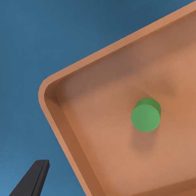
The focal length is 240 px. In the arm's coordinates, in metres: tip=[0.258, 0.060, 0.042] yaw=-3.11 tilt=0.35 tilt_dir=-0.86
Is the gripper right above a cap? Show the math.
Cap: at (146, 114)
Where the gripper would land: (145, 130)
Gap right in the picture ≈ 0.000 m
Gap up in the picture ≈ 0.011 m
Picture right, in the arm's axes = (cos(yaw), sin(yaw)) = (cos(-3.11), sin(-3.11)) = (-1.000, -0.032)
Picture up, in the arm's axes = (-sin(yaw), cos(yaw)) = (0.032, -1.000)
Move = gap right * picture right + gap up * picture up = 0.000 * (-1.000, -0.032) + 0.011 * (0.032, -1.000) = (0.000, -0.011) m
Goal = tip + move = (0.258, 0.060) + (0.000, -0.011) = (0.258, 0.049) m
Length of the move = sqrt(0.000^2 + (-0.011)^2) = 0.011 m
Lined up (within 0.02 m)? 0.011 < 0.02, so yes
